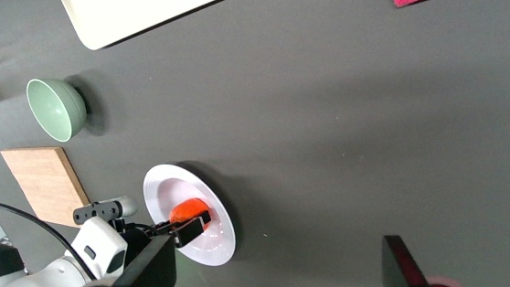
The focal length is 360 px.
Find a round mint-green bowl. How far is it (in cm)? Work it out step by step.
Position in the image: (69, 111)
Opposite edges: (37, 79), (77, 133)
Apparent size = √((77 - 37)² + (133 - 79)²) = 67 px
True size ≈ 12.8 cm
Depth = focal length · true size / apparent size = 360 · 12.8 / 67 = 68.8 cm
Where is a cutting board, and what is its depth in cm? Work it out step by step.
Position in the image: (43, 172)
Opposite edges: (30, 148), (73, 226)
Apparent size = √((73 - 30)² + (226 - 148)²) = 89 px
True size ≈ 24.5 cm
Depth = focal length · true size / apparent size = 360 · 24.5 / 89 = 99.1 cm
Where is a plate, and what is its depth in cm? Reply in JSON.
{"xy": [169, 185], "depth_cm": 66.0}
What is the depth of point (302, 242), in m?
0.576
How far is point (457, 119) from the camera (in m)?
0.381
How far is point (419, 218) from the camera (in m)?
0.453
